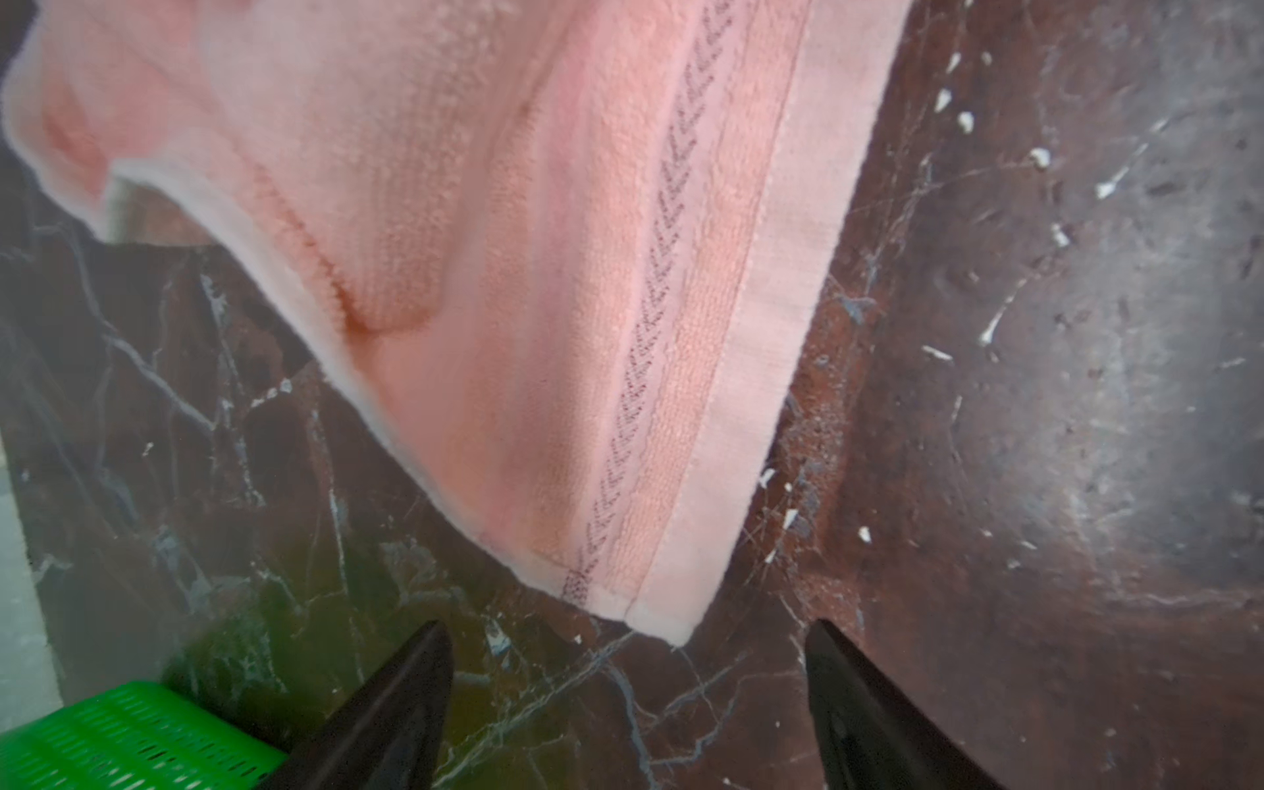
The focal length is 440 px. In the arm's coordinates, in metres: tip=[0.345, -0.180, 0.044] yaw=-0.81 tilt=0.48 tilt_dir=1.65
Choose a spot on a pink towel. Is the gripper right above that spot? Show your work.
Pink towel: pixel (512, 274)
Where the gripper would land: (668, 572)
Error right in the picture ~ -0.042 m
Error up in the picture ~ 0.075 m
Picture right, in the arm's axes = (cos(yaw), sin(yaw)) = (cos(-0.81), sin(-0.81)) = (0.689, -0.724)
Picture up, in the arm's axes = (-sin(yaw), cos(yaw)) = (0.724, 0.689)
Move = error right * picture right + error up * picture up = -0.042 * (0.689, -0.724) + 0.075 * (0.724, 0.689) = (0.025, 0.082) m
Target = tip + move = (0.345, -0.180) + (0.025, 0.082) = (0.370, -0.098) m
Length of the move = sqrt(0.025**2 + 0.082**2) = 0.086 m
Lined up (within 0.02 m)? 0.086 >= 0.02, so no
